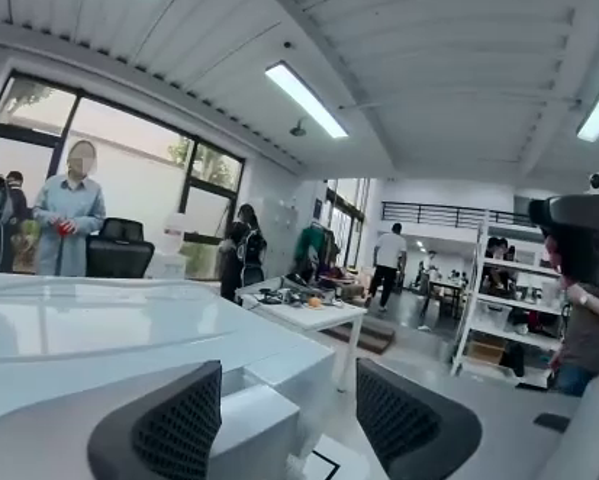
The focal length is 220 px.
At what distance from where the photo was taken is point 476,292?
210.5cm

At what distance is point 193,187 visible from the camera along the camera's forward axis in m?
3.18

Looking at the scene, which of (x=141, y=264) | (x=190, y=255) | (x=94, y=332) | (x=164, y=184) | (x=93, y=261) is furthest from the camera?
(x=190, y=255)

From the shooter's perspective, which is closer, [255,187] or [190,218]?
[190,218]

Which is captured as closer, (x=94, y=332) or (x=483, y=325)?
(x=94, y=332)

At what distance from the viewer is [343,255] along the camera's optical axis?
5095 millimetres

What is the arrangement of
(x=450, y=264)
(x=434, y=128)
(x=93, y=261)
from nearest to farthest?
(x=93, y=261) < (x=434, y=128) < (x=450, y=264)

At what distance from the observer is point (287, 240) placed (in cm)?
396.6

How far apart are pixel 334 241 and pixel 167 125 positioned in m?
3.94

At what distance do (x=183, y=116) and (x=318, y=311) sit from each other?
303.6 cm

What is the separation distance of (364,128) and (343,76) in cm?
108.5

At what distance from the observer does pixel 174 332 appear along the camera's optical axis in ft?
0.54

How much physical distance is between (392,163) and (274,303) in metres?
2.98

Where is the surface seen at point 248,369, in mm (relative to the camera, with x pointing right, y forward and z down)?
(-37, 141, 94)

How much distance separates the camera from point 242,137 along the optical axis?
129.31 inches

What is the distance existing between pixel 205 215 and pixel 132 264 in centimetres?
208.2

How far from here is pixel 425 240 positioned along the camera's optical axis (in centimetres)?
530.8

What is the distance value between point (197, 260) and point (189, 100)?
2431 millimetres

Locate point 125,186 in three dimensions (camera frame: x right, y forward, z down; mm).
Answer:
(-2237, 2350, -728)

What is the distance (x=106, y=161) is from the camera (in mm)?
2112

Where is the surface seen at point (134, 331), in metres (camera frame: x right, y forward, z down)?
(-0.137, 0.146, 0.075)

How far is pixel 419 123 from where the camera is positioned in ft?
7.83

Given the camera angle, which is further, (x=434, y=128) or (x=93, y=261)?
(x=434, y=128)
